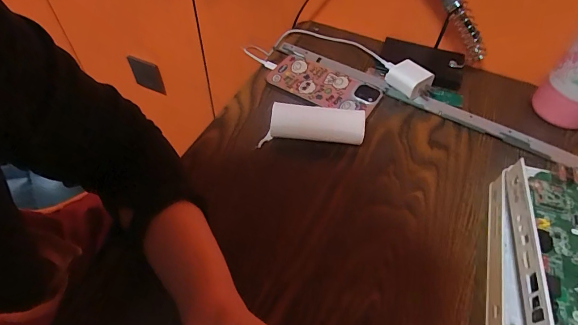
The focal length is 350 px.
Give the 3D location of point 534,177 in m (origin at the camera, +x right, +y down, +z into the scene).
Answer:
(0.229, 0.014, 0.323)

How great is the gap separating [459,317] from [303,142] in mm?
215

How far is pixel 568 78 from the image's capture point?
0.365m

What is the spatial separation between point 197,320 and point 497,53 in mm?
592

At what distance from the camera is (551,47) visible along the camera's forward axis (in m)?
0.582

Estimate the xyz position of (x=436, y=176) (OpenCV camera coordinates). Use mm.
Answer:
(156, 15, 366)

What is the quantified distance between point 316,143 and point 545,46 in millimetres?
473

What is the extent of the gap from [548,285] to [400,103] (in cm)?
23.5

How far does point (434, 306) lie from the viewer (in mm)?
285

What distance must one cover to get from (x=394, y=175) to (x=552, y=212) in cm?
13.7

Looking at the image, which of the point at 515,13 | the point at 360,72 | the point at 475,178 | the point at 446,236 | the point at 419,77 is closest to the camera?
the point at 446,236

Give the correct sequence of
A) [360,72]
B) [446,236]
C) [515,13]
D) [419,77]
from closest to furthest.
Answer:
[446,236]
[419,77]
[360,72]
[515,13]

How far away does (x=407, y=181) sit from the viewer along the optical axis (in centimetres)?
35.8

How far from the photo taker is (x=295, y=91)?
427 millimetres

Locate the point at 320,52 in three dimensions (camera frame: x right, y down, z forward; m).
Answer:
(0.043, -0.152, 0.479)

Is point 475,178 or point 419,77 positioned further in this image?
point 419,77

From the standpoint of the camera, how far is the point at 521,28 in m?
0.537

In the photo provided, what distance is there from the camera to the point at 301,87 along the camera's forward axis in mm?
427

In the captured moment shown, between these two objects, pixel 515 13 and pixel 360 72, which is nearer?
pixel 360 72

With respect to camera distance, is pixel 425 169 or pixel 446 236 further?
pixel 425 169

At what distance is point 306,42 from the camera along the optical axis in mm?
484

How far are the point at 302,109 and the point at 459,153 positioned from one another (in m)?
0.180

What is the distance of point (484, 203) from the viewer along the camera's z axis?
1.127 feet
